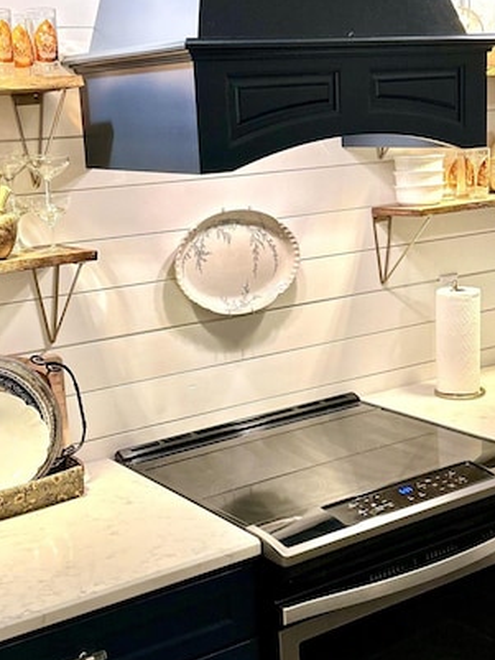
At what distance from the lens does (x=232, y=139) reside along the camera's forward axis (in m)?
2.07

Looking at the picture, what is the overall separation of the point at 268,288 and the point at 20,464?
0.78m

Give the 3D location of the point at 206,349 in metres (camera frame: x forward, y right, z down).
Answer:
(2.60, -0.10, 0.05)

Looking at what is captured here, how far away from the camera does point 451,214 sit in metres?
3.03

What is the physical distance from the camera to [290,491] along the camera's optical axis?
2.24 metres

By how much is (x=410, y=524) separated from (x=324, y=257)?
2.87ft

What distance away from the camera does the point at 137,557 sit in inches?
76.5

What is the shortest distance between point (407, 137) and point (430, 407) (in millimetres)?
736

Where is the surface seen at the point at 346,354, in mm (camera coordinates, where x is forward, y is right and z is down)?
(2871, 264, 66)

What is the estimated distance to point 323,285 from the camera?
110 inches

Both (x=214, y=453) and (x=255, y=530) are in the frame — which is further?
(x=214, y=453)

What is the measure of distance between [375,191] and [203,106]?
937mm

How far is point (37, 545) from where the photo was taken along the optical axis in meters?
2.01

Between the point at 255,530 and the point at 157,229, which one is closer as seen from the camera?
the point at 255,530

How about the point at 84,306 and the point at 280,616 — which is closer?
the point at 280,616

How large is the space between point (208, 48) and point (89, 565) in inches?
37.9

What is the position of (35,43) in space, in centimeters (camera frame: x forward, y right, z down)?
(215, -43, -57)

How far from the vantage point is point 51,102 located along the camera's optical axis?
90.9 inches

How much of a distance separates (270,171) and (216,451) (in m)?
0.70

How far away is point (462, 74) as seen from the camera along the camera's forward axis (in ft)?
7.91

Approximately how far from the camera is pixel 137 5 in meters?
2.22
